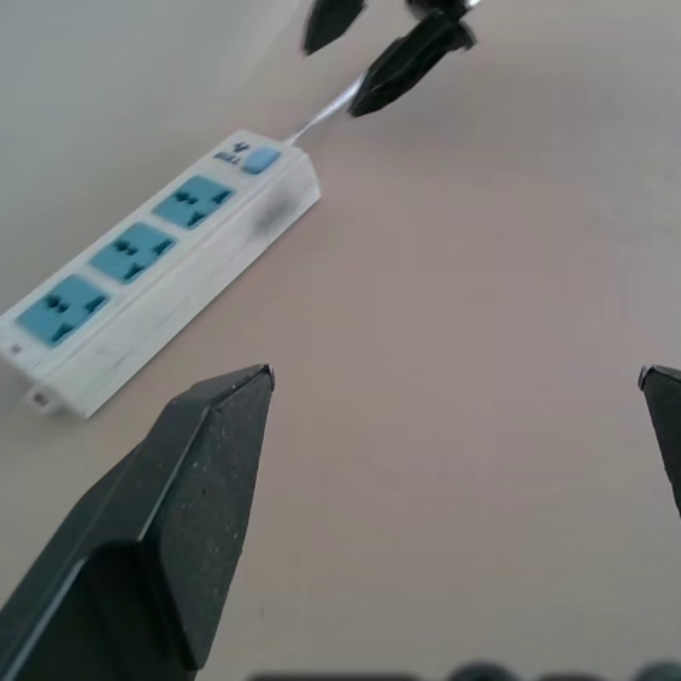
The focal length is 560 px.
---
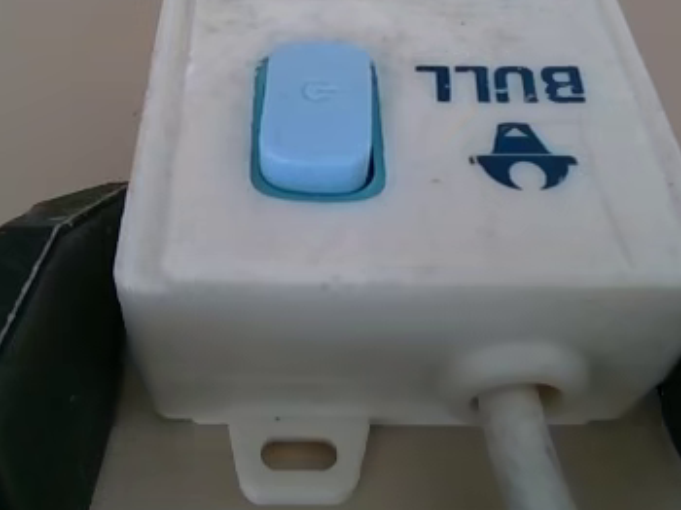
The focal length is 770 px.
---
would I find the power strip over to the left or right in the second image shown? right
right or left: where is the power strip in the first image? left
